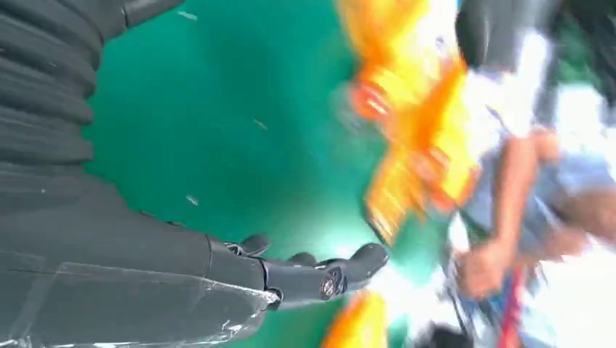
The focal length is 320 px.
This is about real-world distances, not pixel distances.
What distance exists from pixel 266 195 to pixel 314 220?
0.275 ft

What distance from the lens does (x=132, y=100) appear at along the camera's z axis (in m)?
0.193

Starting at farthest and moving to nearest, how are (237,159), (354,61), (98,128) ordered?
(354,61), (237,159), (98,128)

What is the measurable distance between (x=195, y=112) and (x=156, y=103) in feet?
0.091

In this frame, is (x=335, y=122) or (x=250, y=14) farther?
(x=335, y=122)

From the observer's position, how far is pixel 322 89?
1.083ft

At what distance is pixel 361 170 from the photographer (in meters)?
0.421

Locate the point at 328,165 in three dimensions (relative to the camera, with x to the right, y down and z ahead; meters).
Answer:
(0.023, -0.012, 0.362)

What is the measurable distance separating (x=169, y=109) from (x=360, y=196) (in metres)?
0.283

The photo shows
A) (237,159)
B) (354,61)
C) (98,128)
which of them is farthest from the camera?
(354,61)

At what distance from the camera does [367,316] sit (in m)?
0.406

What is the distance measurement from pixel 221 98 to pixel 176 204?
0.086 m

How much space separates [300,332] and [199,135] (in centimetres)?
27.0

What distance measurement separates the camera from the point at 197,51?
0.718 ft

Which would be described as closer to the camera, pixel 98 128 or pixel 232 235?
pixel 98 128

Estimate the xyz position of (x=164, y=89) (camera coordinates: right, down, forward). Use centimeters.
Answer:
(-9.5, -5.7, 20.7)

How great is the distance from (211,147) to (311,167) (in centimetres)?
12.5

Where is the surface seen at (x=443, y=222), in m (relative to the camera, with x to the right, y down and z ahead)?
(0.329, 0.115, 0.765)

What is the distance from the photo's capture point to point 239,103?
0.254 meters

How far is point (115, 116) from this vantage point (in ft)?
0.615

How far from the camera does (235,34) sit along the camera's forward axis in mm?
240

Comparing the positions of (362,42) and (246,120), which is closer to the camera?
(246,120)

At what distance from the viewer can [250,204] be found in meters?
0.282
